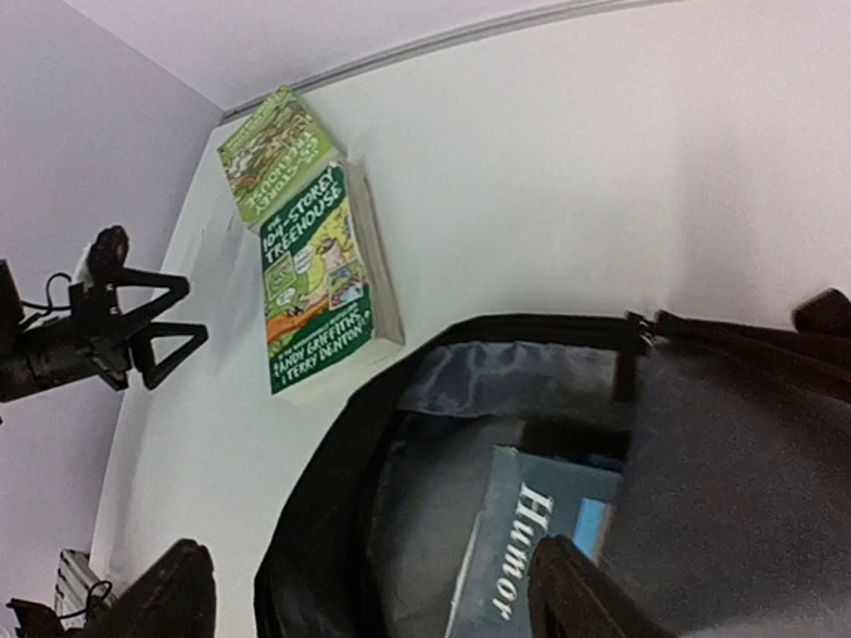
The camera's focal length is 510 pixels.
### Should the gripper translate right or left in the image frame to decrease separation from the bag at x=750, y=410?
right

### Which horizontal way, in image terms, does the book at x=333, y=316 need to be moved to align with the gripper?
right

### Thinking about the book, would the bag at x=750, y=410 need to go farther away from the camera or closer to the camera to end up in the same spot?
farther

